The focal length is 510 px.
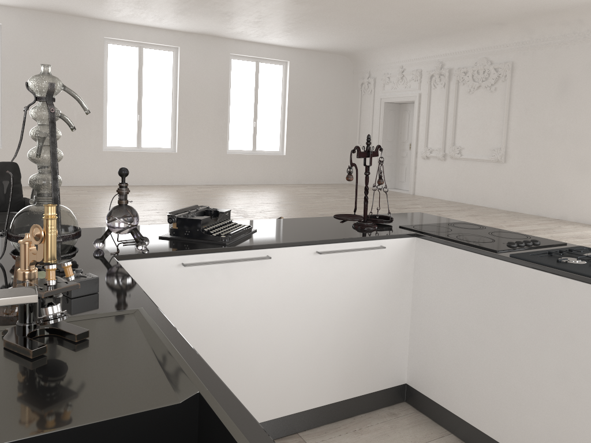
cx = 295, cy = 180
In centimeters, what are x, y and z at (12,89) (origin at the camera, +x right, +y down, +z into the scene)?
(-607, -196, 1096)

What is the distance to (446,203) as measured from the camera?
1156 cm

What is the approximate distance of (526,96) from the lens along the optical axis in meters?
10.4

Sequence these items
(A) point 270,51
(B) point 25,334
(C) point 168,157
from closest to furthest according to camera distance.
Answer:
1. (B) point 25,334
2. (C) point 168,157
3. (A) point 270,51

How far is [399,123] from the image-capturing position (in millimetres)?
14489

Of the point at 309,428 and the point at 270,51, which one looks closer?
the point at 309,428

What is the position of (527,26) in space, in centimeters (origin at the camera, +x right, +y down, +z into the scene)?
(459, -306, 1011)

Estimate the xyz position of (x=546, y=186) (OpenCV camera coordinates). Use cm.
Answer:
(491, 12, 998)

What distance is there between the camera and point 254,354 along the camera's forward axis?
216 cm

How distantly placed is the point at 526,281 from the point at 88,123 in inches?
450

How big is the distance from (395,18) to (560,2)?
2.98 m

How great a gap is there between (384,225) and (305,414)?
102cm

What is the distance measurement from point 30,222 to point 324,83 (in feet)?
44.9

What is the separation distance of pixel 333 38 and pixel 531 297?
37.4ft

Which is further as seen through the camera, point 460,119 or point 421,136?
point 421,136

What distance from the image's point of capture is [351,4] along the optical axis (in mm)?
9411

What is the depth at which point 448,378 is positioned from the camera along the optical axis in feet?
7.80

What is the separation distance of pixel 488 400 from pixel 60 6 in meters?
11.0

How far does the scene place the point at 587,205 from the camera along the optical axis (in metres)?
9.28

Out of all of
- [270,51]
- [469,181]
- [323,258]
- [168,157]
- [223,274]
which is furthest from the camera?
[270,51]

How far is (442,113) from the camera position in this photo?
12292 millimetres

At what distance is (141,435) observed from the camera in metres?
0.84

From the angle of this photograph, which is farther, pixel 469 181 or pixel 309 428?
pixel 469 181
